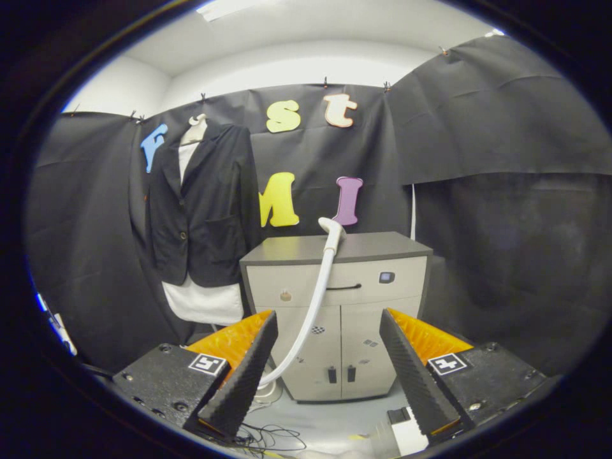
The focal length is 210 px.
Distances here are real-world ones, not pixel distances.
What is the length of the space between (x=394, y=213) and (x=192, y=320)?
1142mm

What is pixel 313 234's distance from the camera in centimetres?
112.0

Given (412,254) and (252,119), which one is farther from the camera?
(252,119)

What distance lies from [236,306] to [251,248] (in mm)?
226

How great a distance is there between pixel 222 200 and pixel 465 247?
938 millimetres

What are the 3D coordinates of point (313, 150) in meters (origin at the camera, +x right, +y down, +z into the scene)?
(0.029, -0.488, 1.039)

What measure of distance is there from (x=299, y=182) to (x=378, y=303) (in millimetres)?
797

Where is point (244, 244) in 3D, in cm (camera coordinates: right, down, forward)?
(-19.8, 5.4, 63.6)

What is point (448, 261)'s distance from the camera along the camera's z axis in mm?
780

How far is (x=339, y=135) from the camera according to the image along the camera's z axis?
3.366 feet

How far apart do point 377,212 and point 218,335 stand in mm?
1108

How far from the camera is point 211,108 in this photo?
3.339 feet

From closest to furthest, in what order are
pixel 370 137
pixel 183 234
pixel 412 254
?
1. pixel 412 254
2. pixel 183 234
3. pixel 370 137

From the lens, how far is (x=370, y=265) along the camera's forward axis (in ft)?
1.629

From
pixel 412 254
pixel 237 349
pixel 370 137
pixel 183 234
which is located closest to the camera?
pixel 237 349

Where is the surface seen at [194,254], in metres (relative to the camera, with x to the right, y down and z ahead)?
(-0.361, 0.087, 0.582)

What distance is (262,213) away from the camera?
3.550 feet

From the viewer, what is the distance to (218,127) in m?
0.621

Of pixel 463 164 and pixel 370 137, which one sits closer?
pixel 463 164

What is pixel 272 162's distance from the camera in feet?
3.460

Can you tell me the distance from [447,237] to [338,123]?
0.903m

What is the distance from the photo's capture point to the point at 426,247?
0.501 metres

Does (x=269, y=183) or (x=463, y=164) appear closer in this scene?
(x=463, y=164)
